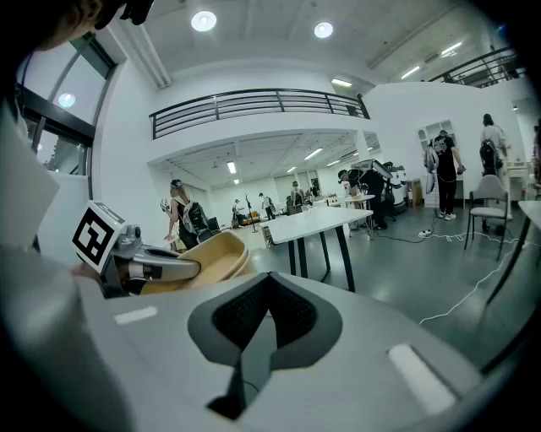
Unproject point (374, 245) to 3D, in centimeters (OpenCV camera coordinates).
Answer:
(146.0, 47.4, 151.0)

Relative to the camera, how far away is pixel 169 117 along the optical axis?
80.02 inches

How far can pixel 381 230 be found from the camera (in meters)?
1.836

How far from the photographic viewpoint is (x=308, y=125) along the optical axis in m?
2.576

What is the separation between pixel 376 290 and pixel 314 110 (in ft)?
12.874

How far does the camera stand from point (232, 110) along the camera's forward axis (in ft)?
7.673

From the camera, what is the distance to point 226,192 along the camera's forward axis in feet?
16.490

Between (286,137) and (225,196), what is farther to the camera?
(225,196)

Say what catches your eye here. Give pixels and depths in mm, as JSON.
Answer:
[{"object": "container", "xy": [199, 258], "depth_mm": 192}]

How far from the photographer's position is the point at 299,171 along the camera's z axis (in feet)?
16.451

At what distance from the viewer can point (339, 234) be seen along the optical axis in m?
0.892

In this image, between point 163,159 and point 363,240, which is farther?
point 163,159

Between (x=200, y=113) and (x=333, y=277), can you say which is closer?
(x=333, y=277)

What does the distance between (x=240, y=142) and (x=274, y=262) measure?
9.697ft

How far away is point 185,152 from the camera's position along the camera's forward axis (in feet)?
7.388

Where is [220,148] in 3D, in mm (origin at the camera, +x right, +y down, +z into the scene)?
(-1355, -1691, 3038)

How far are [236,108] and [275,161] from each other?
8.519 ft

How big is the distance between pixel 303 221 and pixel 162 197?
10.423 ft
